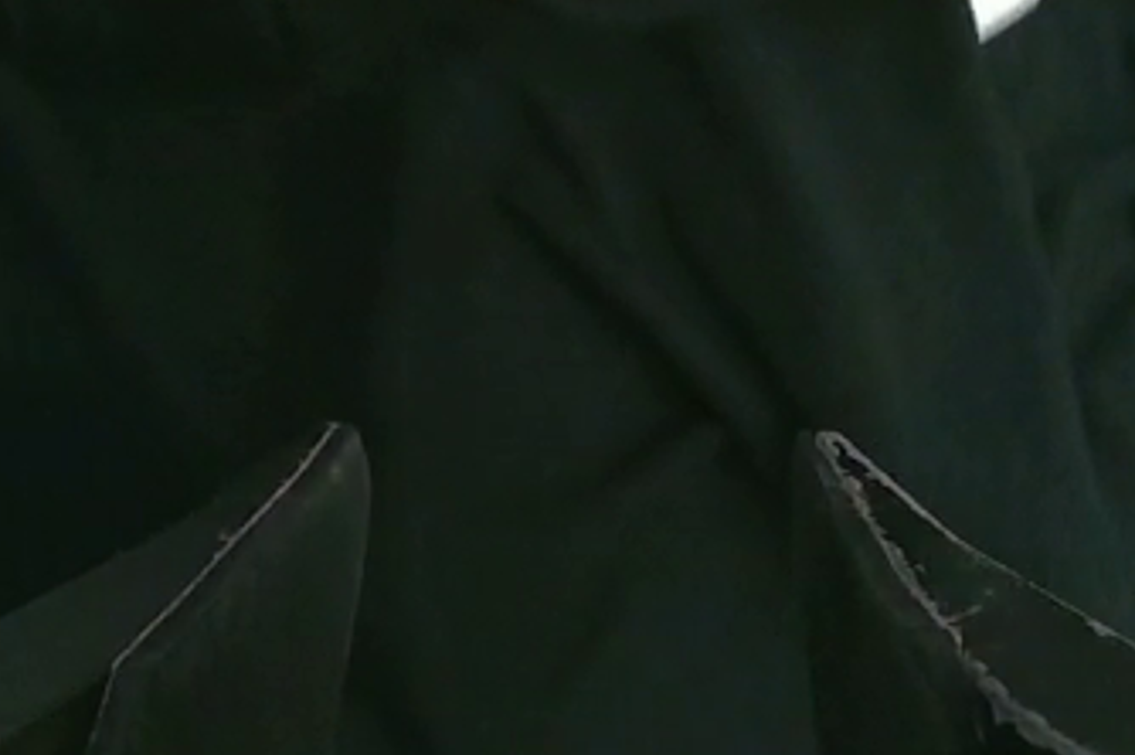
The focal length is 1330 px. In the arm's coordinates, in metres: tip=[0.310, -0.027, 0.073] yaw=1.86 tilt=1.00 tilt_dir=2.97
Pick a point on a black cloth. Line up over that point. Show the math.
Black cloth: at (130, 83)
Spot straight below the gripper: (350, 404)
Gap right in the image ≈ -0.032 m
Gap up in the image ≈ 0.046 m
Image right, in the arm's axes = (cos(yaw), sin(yaw)) = (cos(1.86), sin(1.86)) = (-0.285, 0.958)
Image up, in the arm's axes = (-sin(yaw), cos(yaw)) = (-0.958, -0.285)
Move = gap right * image right + gap up * image up = -0.032 * (-0.285, 0.958) + 0.046 * (-0.958, -0.285) = (-0.035, -0.044) m
Target = tip + move = (0.310, -0.027) + (-0.035, -0.044) = (0.275, -0.071) m
Length of the move = sqrt((-0.035)^2 + (-0.044)^2) = 0.056 m
Lined up before the move (within 0.02 m)? 0.056 >= 0.02, so no
